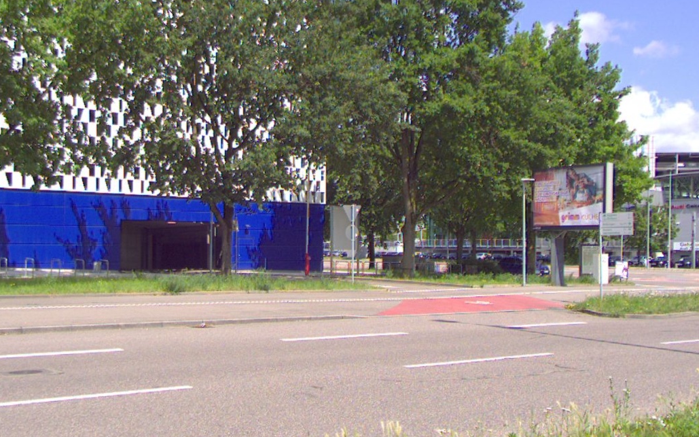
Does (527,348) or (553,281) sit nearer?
(527,348)

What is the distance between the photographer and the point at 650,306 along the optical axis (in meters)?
20.2

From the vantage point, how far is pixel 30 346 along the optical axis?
31.3 feet

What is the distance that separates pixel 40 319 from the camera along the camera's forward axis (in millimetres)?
12739

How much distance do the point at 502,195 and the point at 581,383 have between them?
111 feet

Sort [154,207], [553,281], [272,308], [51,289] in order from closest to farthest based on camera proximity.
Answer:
1. [272,308]
2. [51,289]
3. [553,281]
4. [154,207]

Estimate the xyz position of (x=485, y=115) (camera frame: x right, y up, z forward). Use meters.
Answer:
(6.47, 4.82, 34.47)

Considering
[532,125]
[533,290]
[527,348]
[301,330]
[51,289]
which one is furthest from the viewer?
[532,125]

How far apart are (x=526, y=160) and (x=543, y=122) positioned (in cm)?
265

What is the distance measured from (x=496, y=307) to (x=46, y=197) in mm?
26010

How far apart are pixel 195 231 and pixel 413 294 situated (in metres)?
33.8

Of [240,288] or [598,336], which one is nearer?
[598,336]

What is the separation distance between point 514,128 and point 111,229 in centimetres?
2270

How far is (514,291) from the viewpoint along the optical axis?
84.4 feet

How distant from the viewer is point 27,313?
13.6 meters

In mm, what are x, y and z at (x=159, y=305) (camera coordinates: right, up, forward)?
(-4781, -2097, 16275)

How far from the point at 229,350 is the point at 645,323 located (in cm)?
1050

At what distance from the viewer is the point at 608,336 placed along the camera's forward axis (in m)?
12.8

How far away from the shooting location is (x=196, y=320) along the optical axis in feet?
48.2

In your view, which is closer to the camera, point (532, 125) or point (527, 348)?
point (527, 348)

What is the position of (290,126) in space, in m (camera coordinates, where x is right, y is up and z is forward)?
(-2.19, 3.22, 24.45)

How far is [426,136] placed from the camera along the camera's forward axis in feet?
129

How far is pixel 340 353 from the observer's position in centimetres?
978
